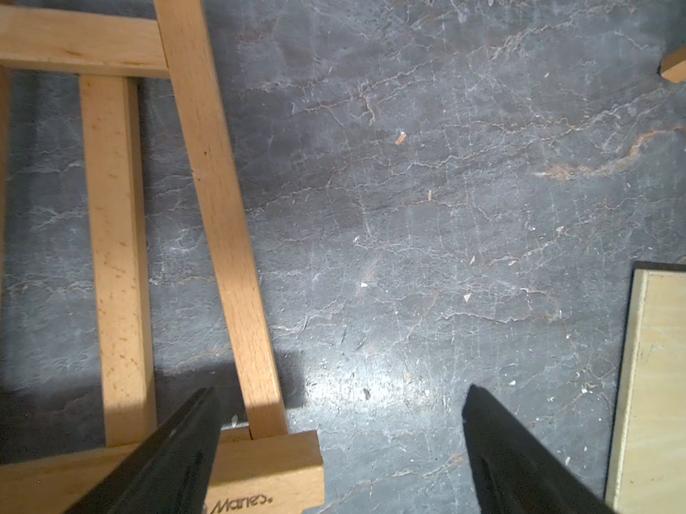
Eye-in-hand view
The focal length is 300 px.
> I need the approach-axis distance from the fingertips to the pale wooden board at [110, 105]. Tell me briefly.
About 86 mm along the axis.
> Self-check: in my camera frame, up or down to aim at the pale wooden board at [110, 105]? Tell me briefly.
Up from the camera's view.
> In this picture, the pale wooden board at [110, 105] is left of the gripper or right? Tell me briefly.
Left, as far as I can tell.
